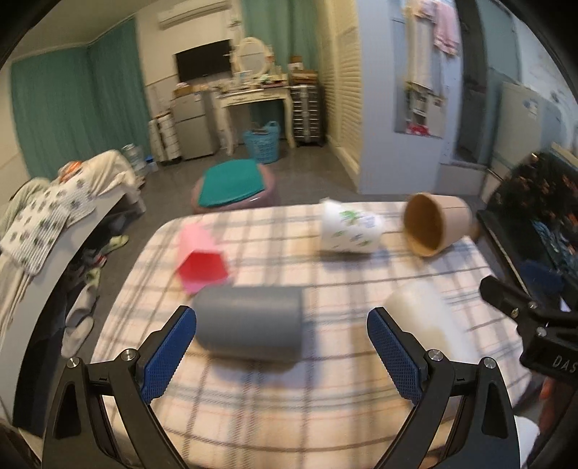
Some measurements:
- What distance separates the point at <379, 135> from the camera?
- roughly 1.09 m
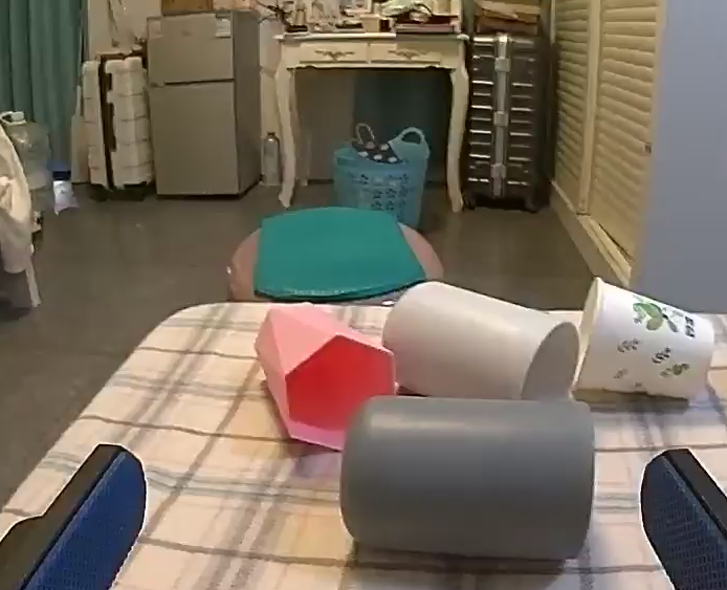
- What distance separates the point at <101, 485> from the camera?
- roughly 0.10 m
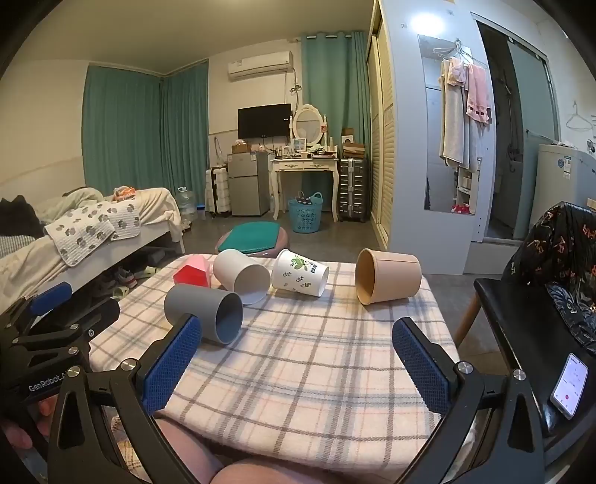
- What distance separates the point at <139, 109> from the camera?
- roughly 2.33 m
